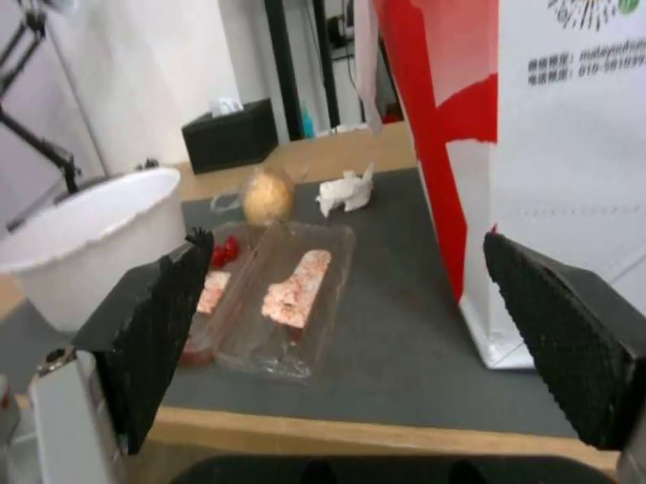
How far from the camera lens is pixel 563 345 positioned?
0.276 feet

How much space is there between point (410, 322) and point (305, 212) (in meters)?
0.272

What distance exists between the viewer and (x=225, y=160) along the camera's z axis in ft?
2.731

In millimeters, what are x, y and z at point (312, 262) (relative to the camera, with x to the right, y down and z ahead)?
(-16, 22, 420)

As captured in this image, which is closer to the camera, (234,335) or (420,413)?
(420,413)

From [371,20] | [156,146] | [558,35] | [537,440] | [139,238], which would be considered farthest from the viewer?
[156,146]

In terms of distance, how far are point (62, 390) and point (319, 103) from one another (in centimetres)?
146.0

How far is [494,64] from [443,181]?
73 millimetres

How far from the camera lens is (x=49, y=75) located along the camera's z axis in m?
0.960

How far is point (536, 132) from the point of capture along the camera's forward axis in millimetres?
202

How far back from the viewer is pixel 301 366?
1.013ft

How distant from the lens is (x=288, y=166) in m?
0.757

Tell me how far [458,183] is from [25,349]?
1.842 feet

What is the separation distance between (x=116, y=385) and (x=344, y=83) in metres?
1.947

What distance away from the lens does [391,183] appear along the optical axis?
1.826ft

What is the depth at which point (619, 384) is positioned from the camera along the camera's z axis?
2.73 inches

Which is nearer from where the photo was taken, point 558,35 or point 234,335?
point 558,35

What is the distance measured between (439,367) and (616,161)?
6.40 inches

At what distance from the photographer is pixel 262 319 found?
35.2 centimetres

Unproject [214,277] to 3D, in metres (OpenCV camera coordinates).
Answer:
(-0.146, 0.037, 0.432)

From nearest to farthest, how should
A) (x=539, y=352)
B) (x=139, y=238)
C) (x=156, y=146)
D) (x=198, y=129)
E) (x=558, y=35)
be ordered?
(x=539, y=352), (x=558, y=35), (x=139, y=238), (x=198, y=129), (x=156, y=146)

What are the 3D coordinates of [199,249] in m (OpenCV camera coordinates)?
(-0.045, 0.002, 0.117)
